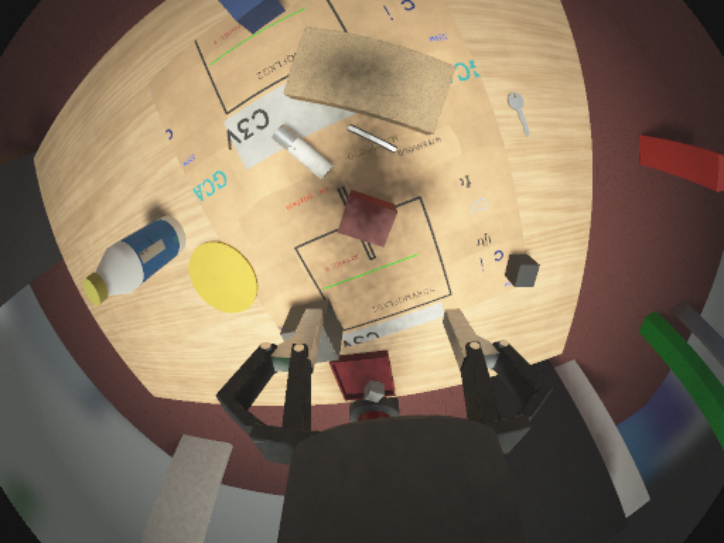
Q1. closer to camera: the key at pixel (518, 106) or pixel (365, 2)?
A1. pixel (365, 2)

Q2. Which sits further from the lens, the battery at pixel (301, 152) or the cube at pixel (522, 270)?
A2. the cube

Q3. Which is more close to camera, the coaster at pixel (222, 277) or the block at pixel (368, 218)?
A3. the block

